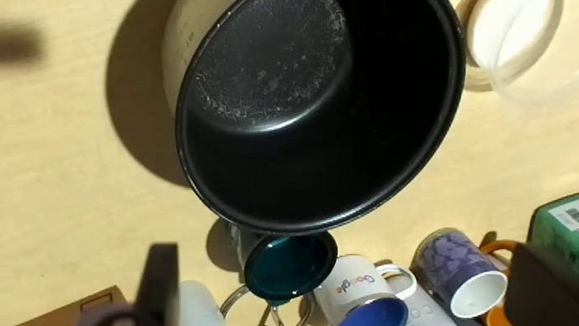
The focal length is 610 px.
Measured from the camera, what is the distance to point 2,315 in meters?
0.67

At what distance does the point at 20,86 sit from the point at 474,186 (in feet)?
1.89

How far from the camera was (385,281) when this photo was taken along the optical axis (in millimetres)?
796

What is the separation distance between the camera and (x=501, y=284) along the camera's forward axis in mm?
816

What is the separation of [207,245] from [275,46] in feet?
0.84

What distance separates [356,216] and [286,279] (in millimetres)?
155

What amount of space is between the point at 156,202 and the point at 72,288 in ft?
0.49

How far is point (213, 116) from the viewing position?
62.0cm

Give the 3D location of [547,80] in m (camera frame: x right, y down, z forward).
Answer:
(0.303, -0.097, 0.770)

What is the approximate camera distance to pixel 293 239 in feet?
2.19

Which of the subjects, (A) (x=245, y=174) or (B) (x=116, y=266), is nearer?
(A) (x=245, y=174)

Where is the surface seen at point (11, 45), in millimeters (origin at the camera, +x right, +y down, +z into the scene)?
(-243, -103, 517)

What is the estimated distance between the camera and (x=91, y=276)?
68.6 centimetres

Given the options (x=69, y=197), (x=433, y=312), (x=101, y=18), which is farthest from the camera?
(x=433, y=312)

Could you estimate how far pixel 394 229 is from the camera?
0.83 metres

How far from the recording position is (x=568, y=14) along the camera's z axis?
2.380 feet

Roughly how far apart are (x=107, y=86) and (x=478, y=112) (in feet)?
1.44

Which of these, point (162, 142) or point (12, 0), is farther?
point (162, 142)

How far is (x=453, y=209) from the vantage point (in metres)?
0.84

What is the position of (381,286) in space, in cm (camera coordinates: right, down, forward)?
(11.3, 15.4, 76.6)

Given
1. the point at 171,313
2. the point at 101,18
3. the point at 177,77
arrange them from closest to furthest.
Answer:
the point at 171,313, the point at 177,77, the point at 101,18

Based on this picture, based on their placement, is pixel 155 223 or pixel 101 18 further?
pixel 155 223

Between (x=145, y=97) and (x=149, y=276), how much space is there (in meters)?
0.47
